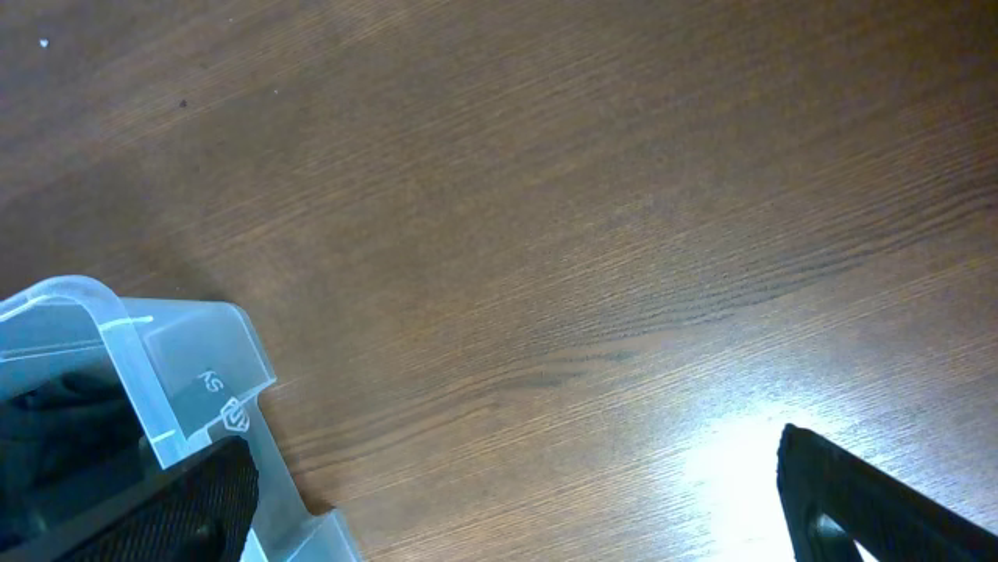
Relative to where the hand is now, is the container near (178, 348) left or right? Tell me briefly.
Left, that's it.
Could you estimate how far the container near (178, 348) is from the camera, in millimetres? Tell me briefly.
I'd say 271mm.
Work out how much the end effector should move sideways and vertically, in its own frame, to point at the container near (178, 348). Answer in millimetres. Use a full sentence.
It's 172mm to the left and 75mm down in the gripper's frame.
